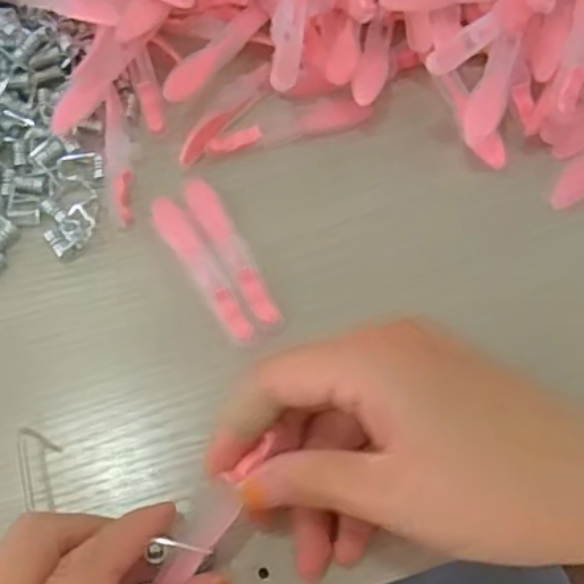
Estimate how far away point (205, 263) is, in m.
0.310
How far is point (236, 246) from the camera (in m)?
0.311
